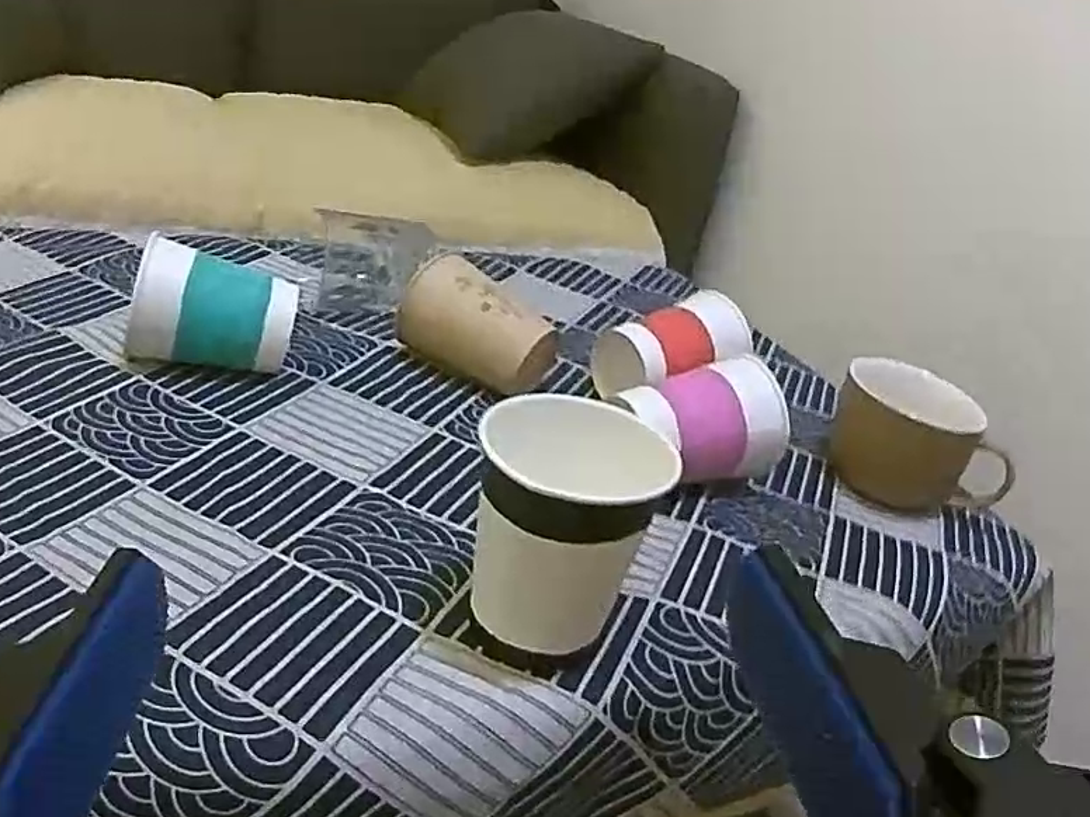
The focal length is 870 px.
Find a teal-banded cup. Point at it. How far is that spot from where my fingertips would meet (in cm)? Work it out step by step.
Where the fingertips would meet: pixel (451, 564), depth ≈ 13.1 cm
Teal-banded cup: pixel (212, 305), depth ≈ 46.8 cm
Forward = object depth - fingertip depth = 46.8 - 13.1 = 33.7 cm
Right of the fingertips ≈ -13.3 cm
Down from the fingertips ≈ -5.3 cm
Distance = √(forward² + right² + down²) = √(33.7² + (-13.3)² + (-5.3)²) = 36.6 cm
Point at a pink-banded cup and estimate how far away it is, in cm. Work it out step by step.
Position in the image: (710, 416)
Edges: (688, 371), (722, 483)
Span in the image = √((722 - 688)² + (483 - 371)²) = 117 px
Real span ≈ 6.5 cm
Distance from the camera = focal length × real span / span in the image = 870 × 6.5 / 117 = 48.3 cm
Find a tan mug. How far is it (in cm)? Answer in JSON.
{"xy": [912, 434], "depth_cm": 46.3}
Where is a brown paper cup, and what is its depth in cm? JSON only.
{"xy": [478, 316], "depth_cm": 52.7}
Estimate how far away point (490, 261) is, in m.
0.773
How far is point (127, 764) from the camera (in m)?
0.248
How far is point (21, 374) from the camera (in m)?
0.444
